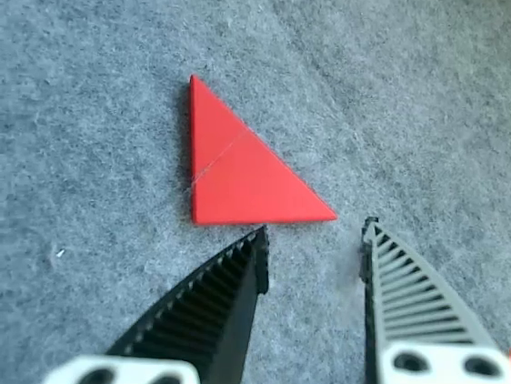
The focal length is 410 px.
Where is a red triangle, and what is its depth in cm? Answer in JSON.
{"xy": [241, 166], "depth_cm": 18.9}
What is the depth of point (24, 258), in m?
0.16
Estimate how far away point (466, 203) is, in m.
0.24
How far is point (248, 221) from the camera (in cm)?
18.5
